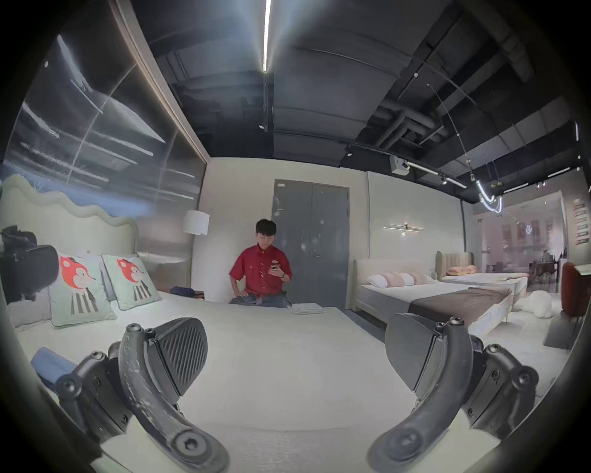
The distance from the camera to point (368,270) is 286.7 centimetres.
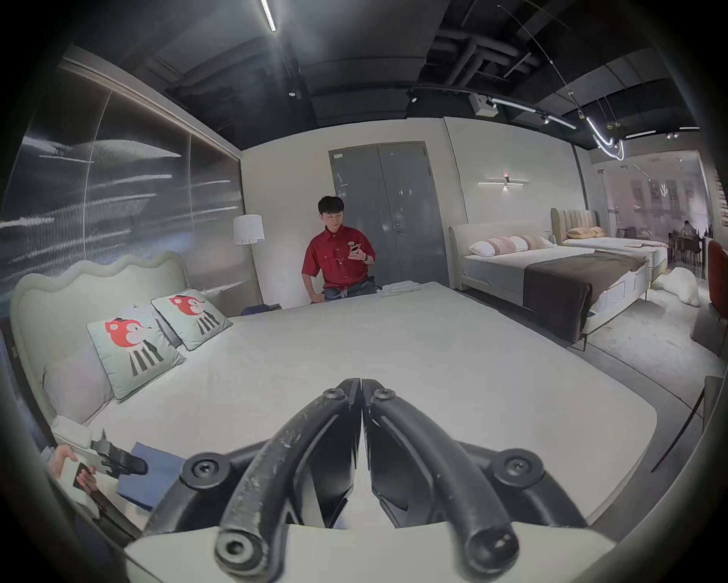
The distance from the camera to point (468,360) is 51.0 centimetres.
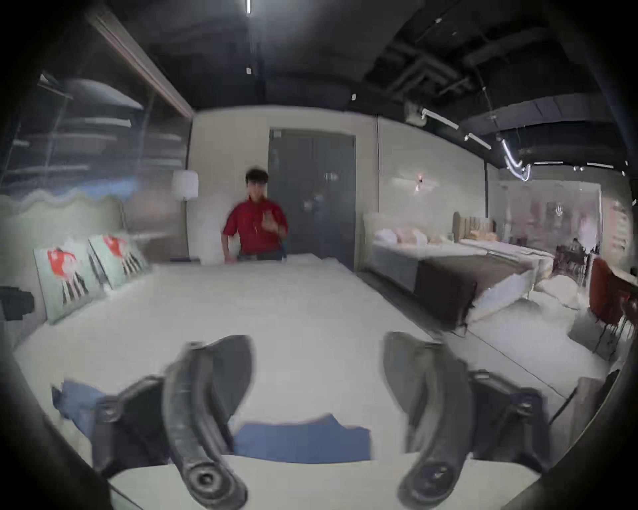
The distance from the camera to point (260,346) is 46.2 centimetres.
